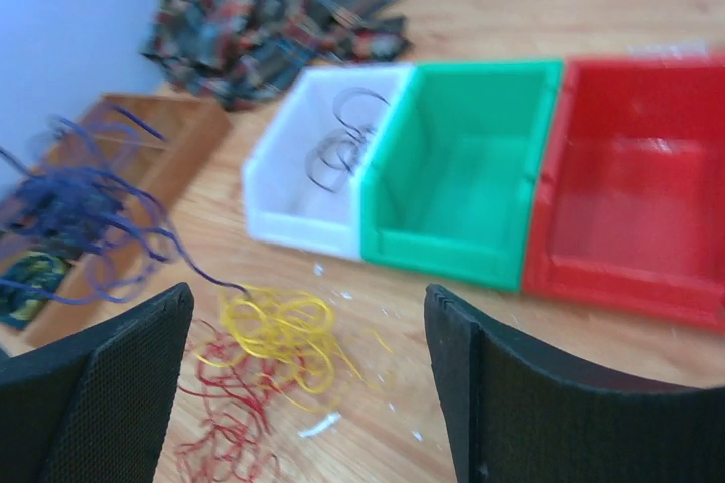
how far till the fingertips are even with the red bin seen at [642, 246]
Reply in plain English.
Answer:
Approx. 11.6 cm.
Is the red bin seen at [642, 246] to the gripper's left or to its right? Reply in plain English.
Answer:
It's right for the red bin seen at [642, 246].
